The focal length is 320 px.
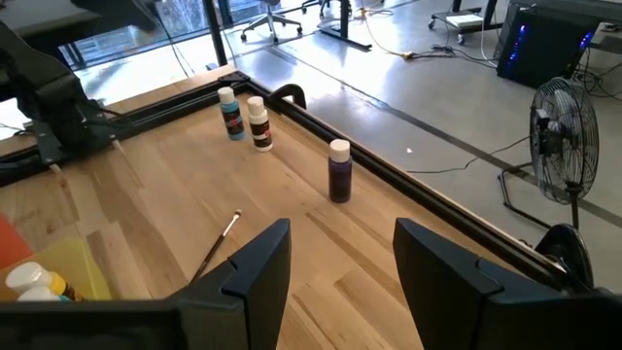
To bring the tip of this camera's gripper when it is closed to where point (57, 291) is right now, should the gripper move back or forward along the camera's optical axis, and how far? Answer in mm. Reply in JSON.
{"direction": "forward", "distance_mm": 197}

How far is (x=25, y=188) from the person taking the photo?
54.0 cm

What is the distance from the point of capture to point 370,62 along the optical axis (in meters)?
2.912

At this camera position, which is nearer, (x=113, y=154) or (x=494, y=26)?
(x=113, y=154)

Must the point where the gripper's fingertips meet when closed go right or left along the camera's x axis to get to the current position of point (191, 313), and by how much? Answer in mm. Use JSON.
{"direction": "left", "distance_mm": 26}

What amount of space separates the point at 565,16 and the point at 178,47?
3.417 m

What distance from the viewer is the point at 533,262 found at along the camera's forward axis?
1.241 feet

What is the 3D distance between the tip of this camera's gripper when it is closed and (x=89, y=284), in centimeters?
36.0

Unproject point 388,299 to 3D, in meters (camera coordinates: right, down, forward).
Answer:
(0.083, 0.146, 0.365)

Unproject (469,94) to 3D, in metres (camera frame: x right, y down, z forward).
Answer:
(1.170, -0.610, 2.397)

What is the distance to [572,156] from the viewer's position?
1237mm

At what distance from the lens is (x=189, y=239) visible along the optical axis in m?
0.443

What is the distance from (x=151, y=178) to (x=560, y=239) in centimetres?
61.4

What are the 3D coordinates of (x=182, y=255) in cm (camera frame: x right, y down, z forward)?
(-18.3, 11.0, 42.4)

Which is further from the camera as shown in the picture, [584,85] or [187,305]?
[584,85]

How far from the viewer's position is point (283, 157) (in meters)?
0.570

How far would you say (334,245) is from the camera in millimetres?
425

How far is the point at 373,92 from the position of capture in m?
2.477

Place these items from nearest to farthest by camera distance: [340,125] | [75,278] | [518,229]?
[75,278]
[518,229]
[340,125]

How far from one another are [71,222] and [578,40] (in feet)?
9.430

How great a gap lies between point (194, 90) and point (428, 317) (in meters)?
0.781

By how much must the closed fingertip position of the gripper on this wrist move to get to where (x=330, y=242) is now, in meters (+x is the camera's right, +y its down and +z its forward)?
(0.008, 0.074, 0.320)

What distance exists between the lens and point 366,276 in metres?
0.389

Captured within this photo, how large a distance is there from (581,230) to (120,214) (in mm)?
1802

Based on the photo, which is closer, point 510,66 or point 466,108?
point 466,108

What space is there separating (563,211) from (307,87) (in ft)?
6.236

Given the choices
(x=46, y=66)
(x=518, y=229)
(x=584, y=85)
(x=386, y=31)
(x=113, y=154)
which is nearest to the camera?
(x=46, y=66)
